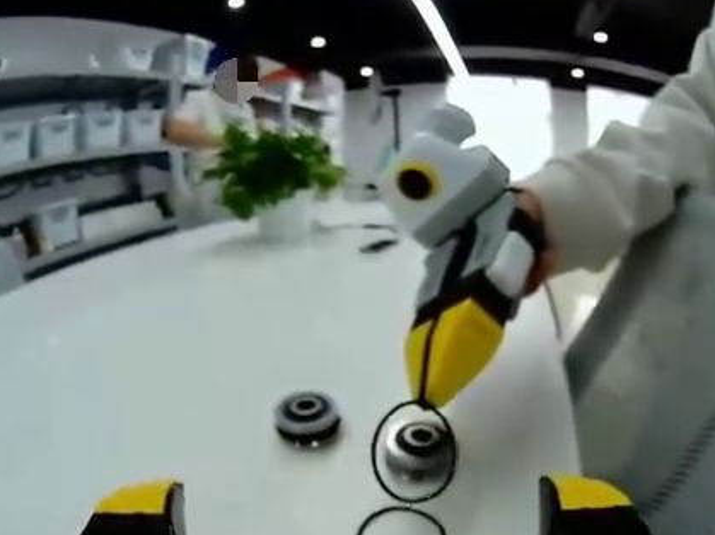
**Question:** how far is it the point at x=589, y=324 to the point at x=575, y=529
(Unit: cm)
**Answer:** roughly 29.9 centimetres

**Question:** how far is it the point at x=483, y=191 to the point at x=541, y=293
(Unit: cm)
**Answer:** roughly 34.2 centimetres

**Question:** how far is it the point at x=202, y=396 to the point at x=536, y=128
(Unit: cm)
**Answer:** roughly 551.2 centimetres

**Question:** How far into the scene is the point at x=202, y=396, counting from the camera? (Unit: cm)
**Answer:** roughly 26.0 centimetres

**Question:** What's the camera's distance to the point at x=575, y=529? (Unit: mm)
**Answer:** roughly 60 millimetres

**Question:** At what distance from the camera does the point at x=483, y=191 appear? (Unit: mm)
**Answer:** roughly 212 millimetres

